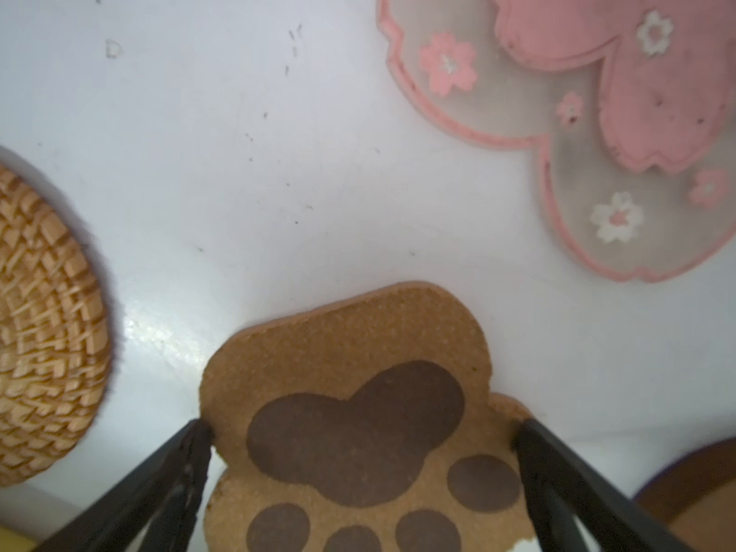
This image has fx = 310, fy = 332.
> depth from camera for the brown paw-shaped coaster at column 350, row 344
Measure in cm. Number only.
9.1
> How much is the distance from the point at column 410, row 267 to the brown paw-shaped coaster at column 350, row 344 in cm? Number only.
2.8
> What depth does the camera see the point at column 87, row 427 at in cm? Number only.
9.9
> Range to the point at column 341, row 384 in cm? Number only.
9.3
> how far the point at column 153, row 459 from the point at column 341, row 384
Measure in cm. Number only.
4.9
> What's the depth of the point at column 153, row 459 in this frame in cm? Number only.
7.6
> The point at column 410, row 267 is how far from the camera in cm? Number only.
9.3
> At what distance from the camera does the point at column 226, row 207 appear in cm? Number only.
8.7
